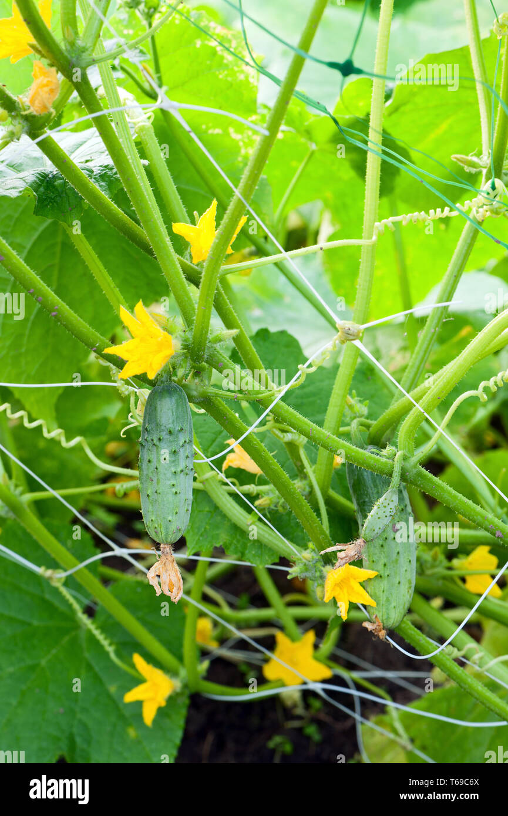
Of the hairy green stem at x=272, y=472 and the yellow cucumber flower at x=143, y=344, which sits deeper in the scene?
The hairy green stem is further away.
how wide is the hairy green stem at x=272, y=472, more than 2 cm?
no
I'd like to know the width of the green cucumber at x=384, y=546.
About 2.9 cm, judging by the image.
What's the actual width across the dried flower remnant at x=167, y=575?
Probably around 1.7 cm.
What width must the gripper clear to close on the yellow cucumber flower at x=143, y=344?
Probably around 3.9 cm.
If you measured the green cucumber at x=384, y=546 with a tape, what would you get along its longest side?
Roughly 10.1 cm.
Can u tell how long the dried flower remnant at x=167, y=575 is
3.1 cm or so.
